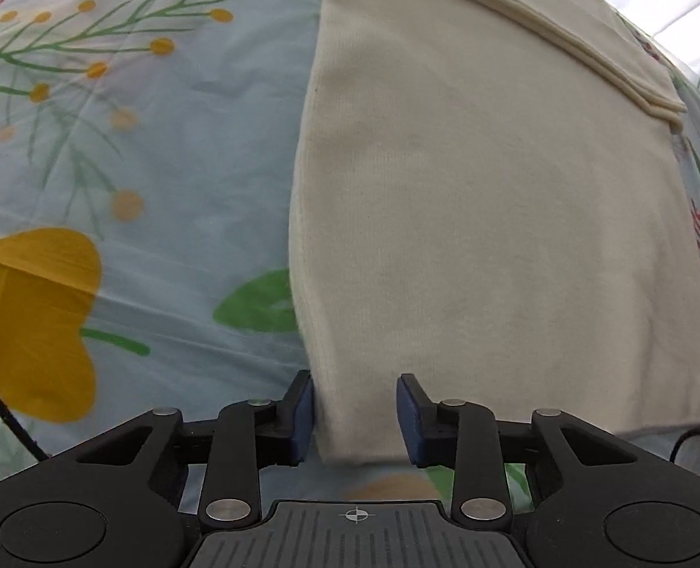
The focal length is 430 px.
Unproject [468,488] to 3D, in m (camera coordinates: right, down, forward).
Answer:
(0.020, 0.035, 0.066)

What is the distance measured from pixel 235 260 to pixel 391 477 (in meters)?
0.104

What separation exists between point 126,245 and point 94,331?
0.116 ft

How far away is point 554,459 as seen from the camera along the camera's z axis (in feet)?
0.238

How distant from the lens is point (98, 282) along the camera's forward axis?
0.143m

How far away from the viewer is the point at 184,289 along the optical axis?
0.155 metres

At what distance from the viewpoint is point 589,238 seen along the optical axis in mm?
240

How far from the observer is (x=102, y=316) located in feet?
0.461

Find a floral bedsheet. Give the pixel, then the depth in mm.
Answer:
(65, 141), 149 mm

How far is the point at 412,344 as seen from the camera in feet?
0.588

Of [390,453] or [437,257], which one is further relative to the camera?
[437,257]

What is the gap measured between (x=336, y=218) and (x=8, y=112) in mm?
166

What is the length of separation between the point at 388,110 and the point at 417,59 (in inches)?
2.02

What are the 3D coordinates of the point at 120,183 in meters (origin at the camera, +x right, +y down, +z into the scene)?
(-0.093, -0.041, 0.155)

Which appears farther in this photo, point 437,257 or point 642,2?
point 642,2

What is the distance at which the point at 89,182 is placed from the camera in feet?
0.492

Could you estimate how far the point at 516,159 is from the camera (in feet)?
0.768

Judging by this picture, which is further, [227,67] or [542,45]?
[542,45]
